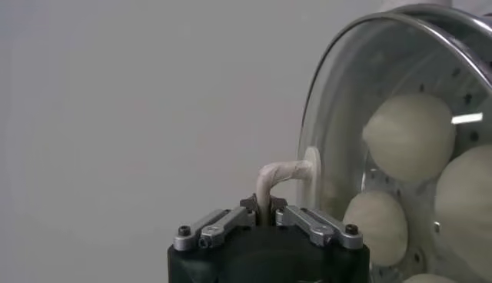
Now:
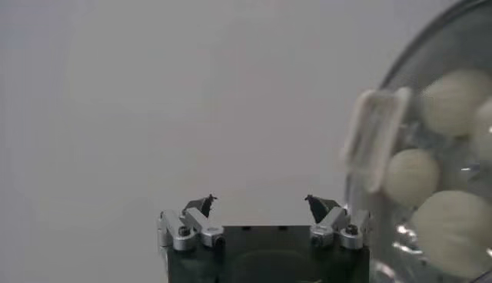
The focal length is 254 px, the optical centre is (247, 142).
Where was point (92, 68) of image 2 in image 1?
out of view
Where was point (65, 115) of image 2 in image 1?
out of view
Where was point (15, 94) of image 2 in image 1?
out of view
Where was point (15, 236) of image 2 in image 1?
out of view
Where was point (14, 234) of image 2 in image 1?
out of view
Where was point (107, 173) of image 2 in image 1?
out of view
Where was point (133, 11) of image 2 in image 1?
out of view
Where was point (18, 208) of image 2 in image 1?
out of view
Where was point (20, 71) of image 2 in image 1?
out of view
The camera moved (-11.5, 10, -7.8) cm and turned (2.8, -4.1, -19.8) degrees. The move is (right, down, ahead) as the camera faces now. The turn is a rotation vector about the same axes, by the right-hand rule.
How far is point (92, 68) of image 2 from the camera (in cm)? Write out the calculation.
Match in image 1: out of view, so can't triangulate
Estimated depth ≈ 52.9 cm
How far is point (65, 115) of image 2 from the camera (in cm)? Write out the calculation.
Match in image 1: out of view, so can't triangulate
Estimated depth ≈ 53.6 cm
